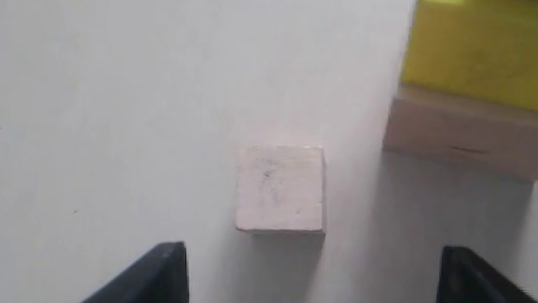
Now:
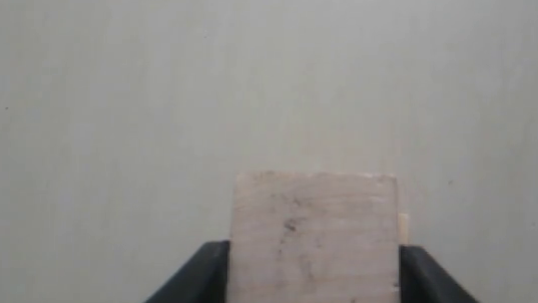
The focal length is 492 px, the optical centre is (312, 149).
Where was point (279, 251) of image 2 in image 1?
moved
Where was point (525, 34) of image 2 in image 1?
out of view
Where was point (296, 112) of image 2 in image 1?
out of view
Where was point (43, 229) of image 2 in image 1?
out of view
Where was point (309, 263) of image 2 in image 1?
moved
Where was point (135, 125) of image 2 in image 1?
out of view
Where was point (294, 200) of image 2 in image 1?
moved
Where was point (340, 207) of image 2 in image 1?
moved
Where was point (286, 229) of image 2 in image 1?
moved
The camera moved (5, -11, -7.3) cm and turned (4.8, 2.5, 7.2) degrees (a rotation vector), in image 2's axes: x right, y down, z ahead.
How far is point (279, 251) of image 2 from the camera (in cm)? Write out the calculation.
Match in image 1: it moved, so can't triangulate
Estimated depth ≈ 11.4 cm
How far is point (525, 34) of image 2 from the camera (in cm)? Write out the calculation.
Match in image 1: out of view, so can't triangulate
Estimated depth ≈ 39.8 cm
